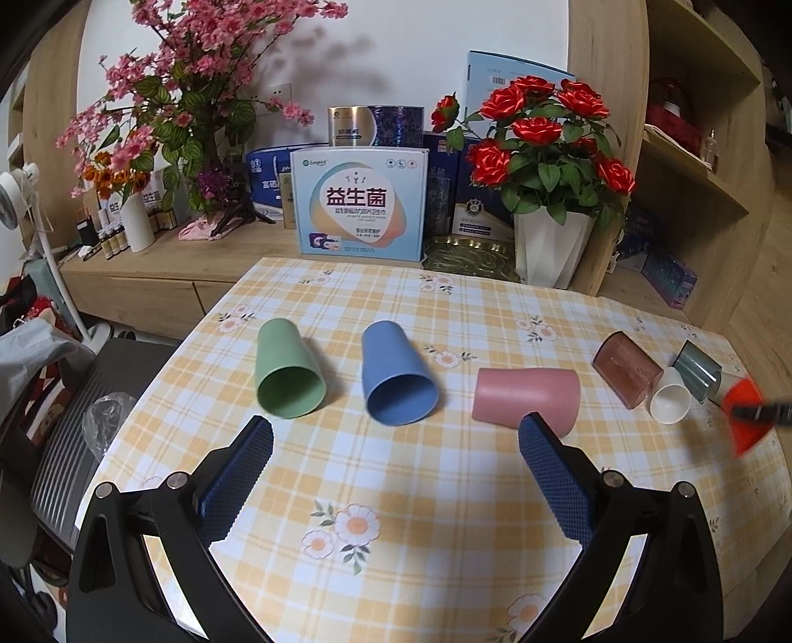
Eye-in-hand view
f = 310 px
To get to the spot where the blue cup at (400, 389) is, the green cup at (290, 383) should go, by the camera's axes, 122 millimetres to the right, 6 millimetres down and 5 millimetres forward.
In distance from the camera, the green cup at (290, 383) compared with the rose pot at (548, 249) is closer.
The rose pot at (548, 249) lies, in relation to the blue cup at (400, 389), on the right side of it in the image.
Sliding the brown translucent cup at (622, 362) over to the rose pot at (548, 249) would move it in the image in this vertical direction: up.
